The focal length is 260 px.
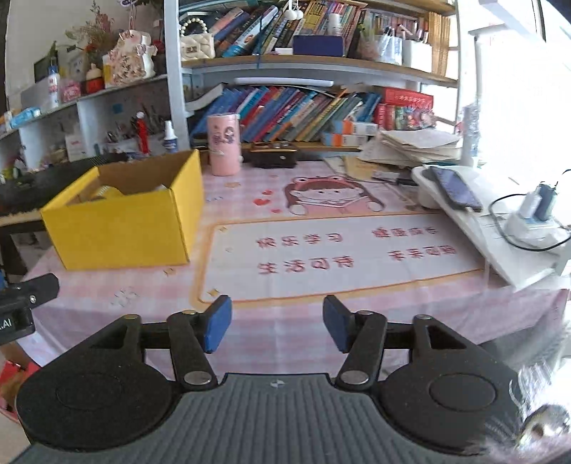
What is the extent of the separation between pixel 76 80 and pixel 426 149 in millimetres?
1159

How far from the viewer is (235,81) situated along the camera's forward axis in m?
0.691

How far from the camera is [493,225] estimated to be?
0.350 meters

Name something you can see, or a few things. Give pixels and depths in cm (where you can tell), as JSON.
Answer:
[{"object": "charger", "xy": [530, 206]}, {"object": "white mat", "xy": [343, 253], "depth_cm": 38.6}, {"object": "phone", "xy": [455, 189], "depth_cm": 42.2}]

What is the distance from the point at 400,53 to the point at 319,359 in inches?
33.12

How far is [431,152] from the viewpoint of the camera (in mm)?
572

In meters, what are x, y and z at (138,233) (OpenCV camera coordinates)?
(-0.187, -0.005, 0.331)

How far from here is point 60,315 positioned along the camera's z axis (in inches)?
11.32

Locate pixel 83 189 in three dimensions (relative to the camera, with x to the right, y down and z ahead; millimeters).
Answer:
(-368, -91, 410)

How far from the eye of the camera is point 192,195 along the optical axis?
42.9 centimetres

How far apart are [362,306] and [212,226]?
28.8cm

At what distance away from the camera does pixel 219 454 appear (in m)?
0.035

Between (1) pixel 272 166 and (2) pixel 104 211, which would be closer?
(2) pixel 104 211

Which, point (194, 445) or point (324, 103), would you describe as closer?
point (194, 445)

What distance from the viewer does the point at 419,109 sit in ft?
2.522

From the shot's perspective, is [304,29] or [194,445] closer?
[194,445]

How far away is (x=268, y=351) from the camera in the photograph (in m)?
0.313

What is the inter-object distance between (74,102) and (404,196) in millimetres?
1100
